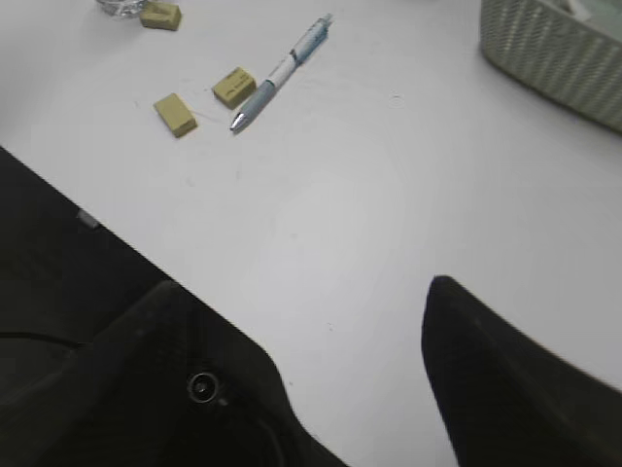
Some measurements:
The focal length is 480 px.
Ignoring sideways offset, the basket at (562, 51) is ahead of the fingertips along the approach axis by 25 cm.
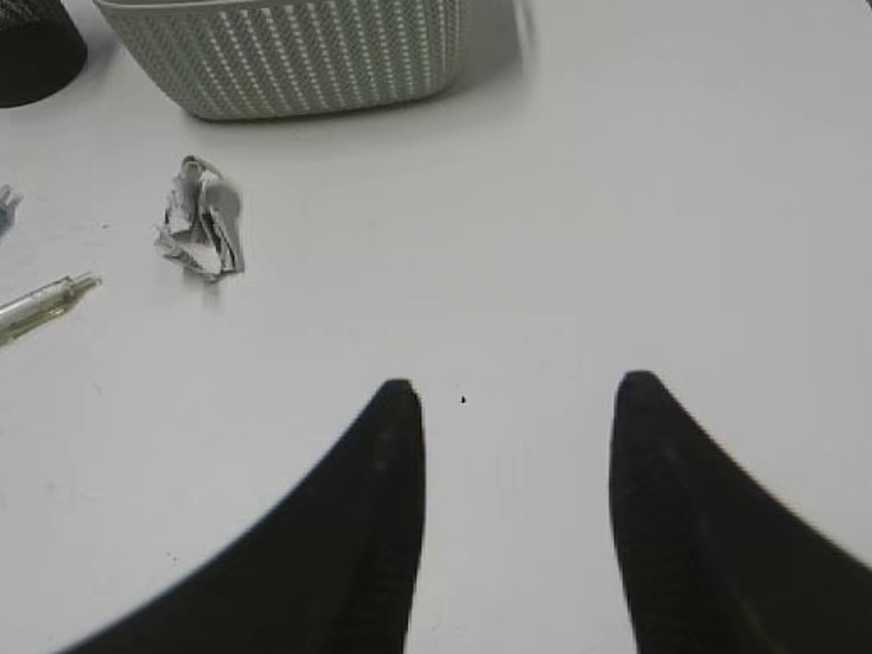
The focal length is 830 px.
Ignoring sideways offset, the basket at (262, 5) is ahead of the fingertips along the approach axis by 34 cm.
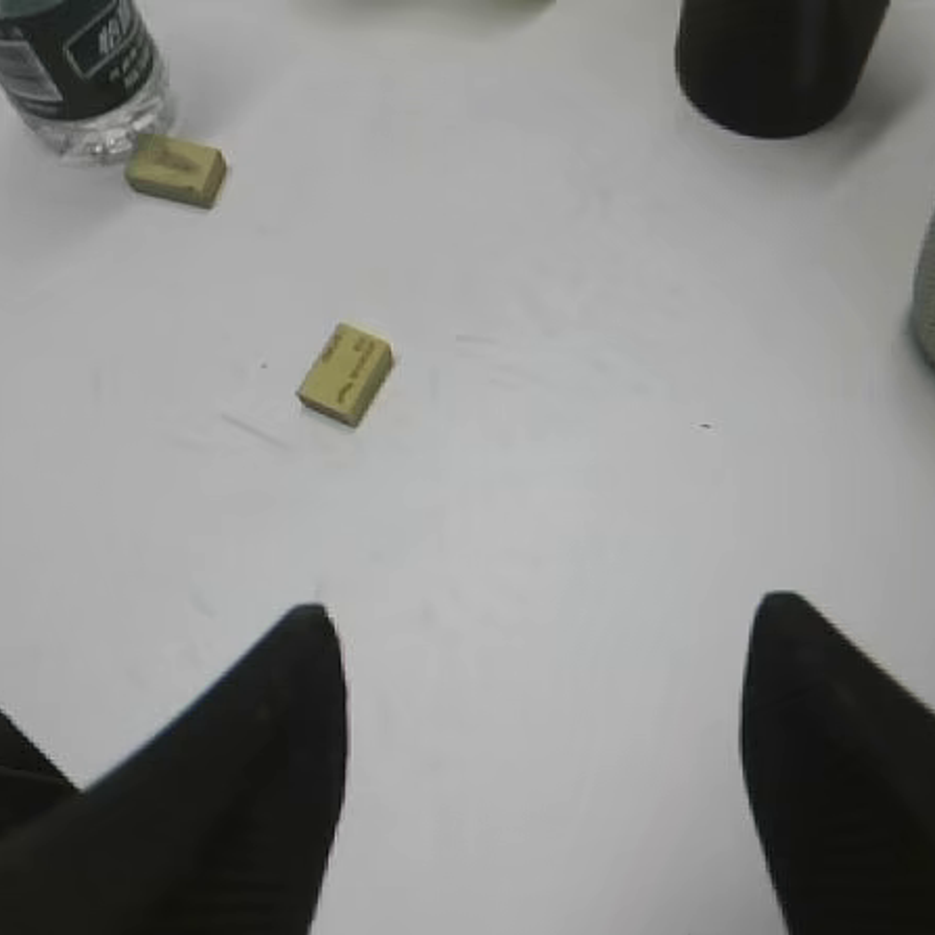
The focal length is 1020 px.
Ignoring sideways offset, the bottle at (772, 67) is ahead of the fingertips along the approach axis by 32 cm.
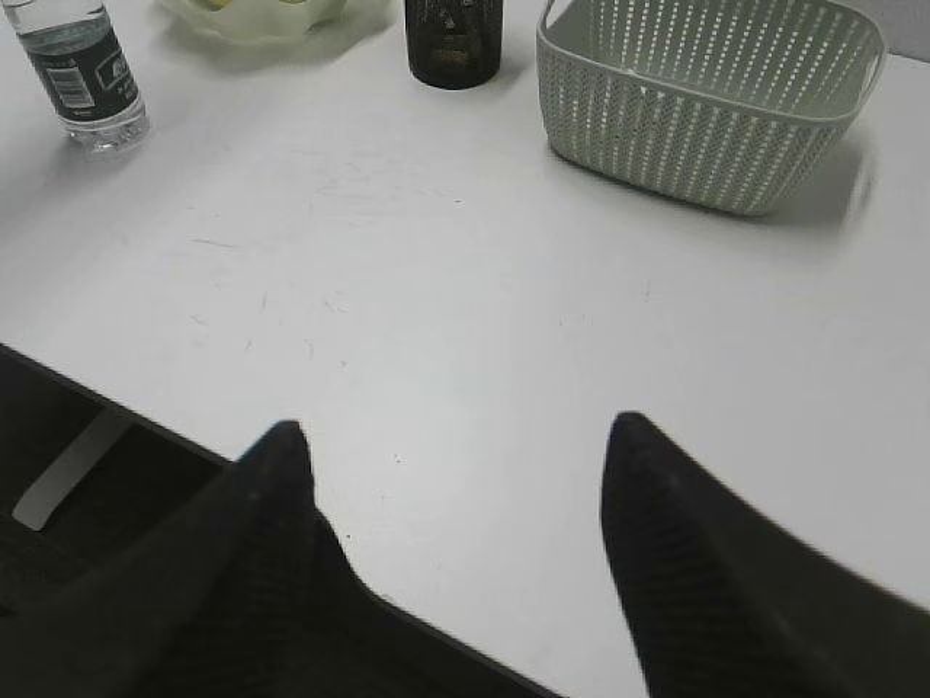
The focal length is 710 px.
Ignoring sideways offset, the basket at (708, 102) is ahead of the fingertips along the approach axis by 33 cm.
